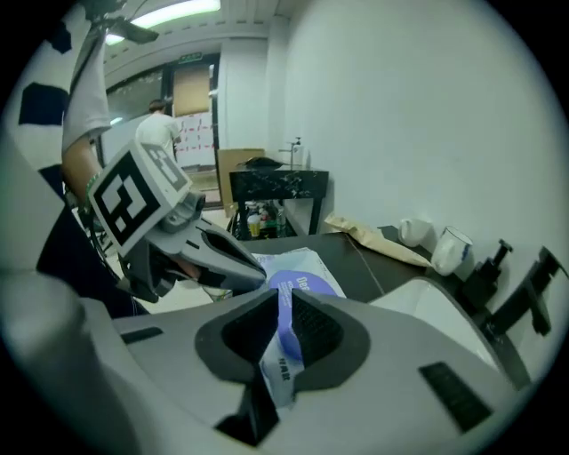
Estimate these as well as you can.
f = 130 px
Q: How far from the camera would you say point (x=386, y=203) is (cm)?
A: 39.6
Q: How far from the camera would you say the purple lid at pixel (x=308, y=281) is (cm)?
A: 15.8
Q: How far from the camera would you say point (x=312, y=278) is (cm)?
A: 16.3
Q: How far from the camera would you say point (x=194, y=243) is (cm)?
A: 11.0
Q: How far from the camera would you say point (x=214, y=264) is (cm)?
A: 11.1
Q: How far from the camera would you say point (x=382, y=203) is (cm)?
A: 41.2
